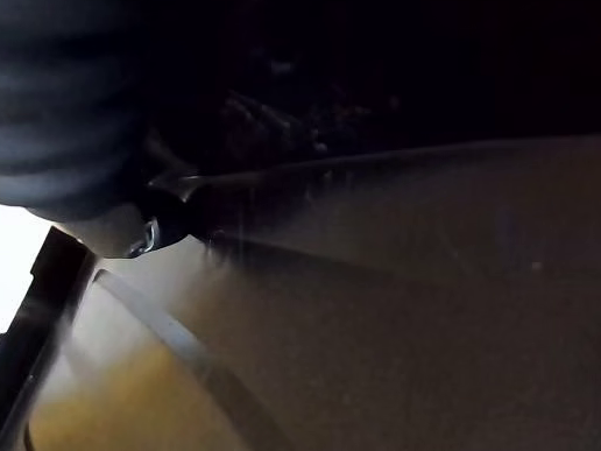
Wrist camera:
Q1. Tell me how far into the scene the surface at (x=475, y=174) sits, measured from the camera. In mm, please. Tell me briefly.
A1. The surface at (x=475, y=174) has a depth from the camera of 64 millimeters.

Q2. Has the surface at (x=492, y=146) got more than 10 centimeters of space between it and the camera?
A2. no

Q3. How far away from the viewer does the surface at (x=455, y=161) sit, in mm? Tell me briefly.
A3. The camera is separated from the surface at (x=455, y=161) by 67 millimeters.

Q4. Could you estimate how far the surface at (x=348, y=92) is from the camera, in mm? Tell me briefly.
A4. Relative to the camera, the surface at (x=348, y=92) sits at a depth of 76 millimeters.

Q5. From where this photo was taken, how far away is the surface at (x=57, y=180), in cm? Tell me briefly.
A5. The distance from the camera to the surface at (x=57, y=180) is 6.8 centimeters.

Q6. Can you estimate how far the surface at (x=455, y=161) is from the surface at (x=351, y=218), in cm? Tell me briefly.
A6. From the surface at (x=351, y=218) to the surface at (x=455, y=161) it is 2.3 centimeters.

